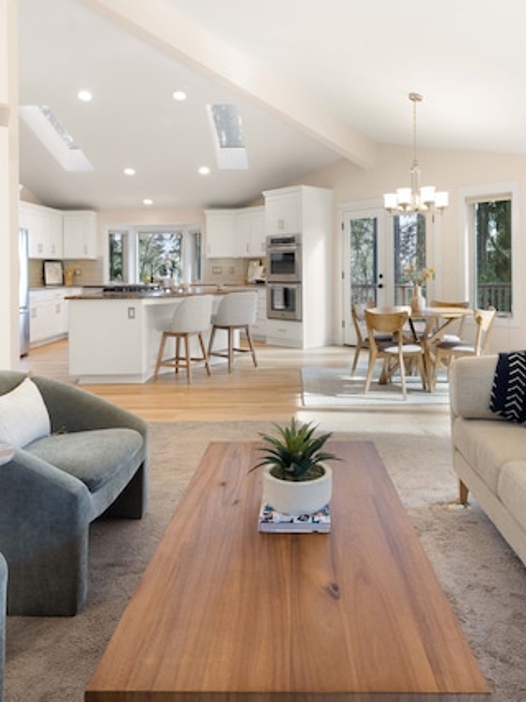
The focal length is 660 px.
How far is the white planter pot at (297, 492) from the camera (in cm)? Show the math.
Opposite edges: (262, 489), (332, 489)
True size ≈ 20.1 cm
Apparent size = 332 − 262 = 70 px
Distance = focal length × true size / apparent size = 660 × 20.1 / 70 = 189.5 cm
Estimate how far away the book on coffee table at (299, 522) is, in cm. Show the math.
Opposite edges: (257, 518), (331, 519)
True size ≈ 20.9 cm
Apparent size = √((331 − 257)² + (519 − 518)²) = 74 px
Distance = focal length × true size / apparent size = 660 × 20.9 / 74 = 186.4 cm
